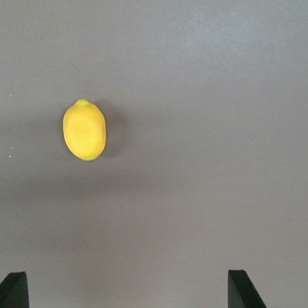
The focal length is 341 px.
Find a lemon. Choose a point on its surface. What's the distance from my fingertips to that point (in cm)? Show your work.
Where the fingertips would meet: at (128, 276), depth ≈ 16.4 cm
Lemon: at (84, 129), depth ≈ 48.0 cm
Ahead = object depth - fingertip depth = 48.0 - 16.4 = 31.6 cm
Right of the fingertips ≈ -8.2 cm
Down from the fingertips ≈ -9.3 cm
Distance = sqrt(ahead^2 + right^2 + down^2) = sqrt(31.6^2 + (-8.2)^2 + (-9.3)^2) = 33.9 cm
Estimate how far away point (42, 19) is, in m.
0.497
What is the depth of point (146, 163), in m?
0.545
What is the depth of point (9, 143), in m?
0.545
